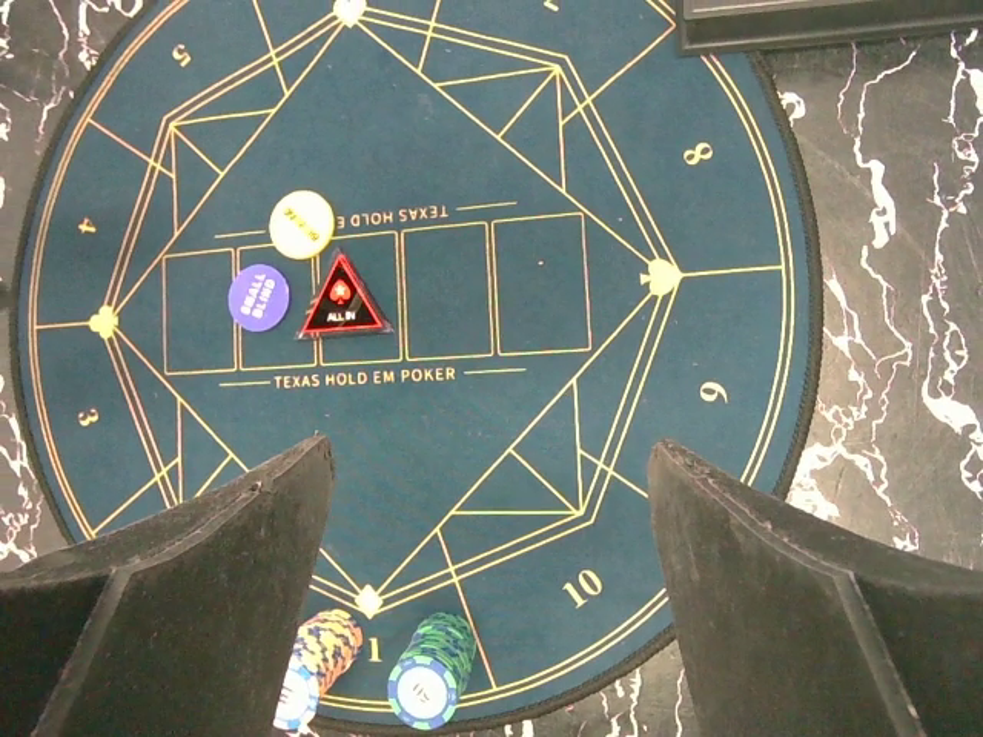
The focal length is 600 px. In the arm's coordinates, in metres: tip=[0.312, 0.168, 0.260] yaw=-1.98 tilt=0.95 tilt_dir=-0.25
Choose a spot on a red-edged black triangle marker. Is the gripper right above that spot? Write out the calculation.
Red-edged black triangle marker: at (343, 310)
Going straight down, the gripper lands at: (571, 429)
Error right in the image ≈ -0.153 m
Error up in the image ≈ 0.080 m
Image right, in the arm's axes = (cos(yaw), sin(yaw)) = (cos(-1.98), sin(-1.98)) = (-0.398, -0.917)
Image up, in the arm's axes = (-sin(yaw), cos(yaw)) = (0.917, -0.398)
Move = error right × image right + error up × image up = -0.153 × (-0.398, -0.917) + 0.080 × (0.917, -0.398) = (0.134, 0.108) m
New position = tip + move = (0.312, 0.168) + (0.134, 0.108) = (0.446, 0.276) m
Distance to move = √(0.134² + 0.108²) = 0.172 m
Lined up (within 0.02 m)? 0.172 ≥ 0.02, so no
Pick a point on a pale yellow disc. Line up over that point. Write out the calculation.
Pale yellow disc: at (301, 221)
Going straight down, the gripper lands at: (571, 429)
Error right in the image ≈ -0.187 m
Error up in the image ≈ 0.145 m
Image right, in the arm's axes = (cos(yaw), sin(yaw)) = (cos(-1.98), sin(-1.98)) = (-0.398, -0.917)
Image up, in the arm's axes = (-sin(yaw), cos(yaw)) = (0.917, -0.398)
Move = error right × image right + error up × image up = -0.187 × (-0.398, -0.917) + 0.145 × (0.917, -0.398) = (0.207, 0.114) m
New position = tip + move = (0.312, 0.168) + (0.207, 0.114) = (0.519, 0.282) m
Distance to move = √(0.207² + 0.114²) = 0.236 m
Lined up to begin with (within 0.02 m)? 0.236 ≥ 0.02, so no
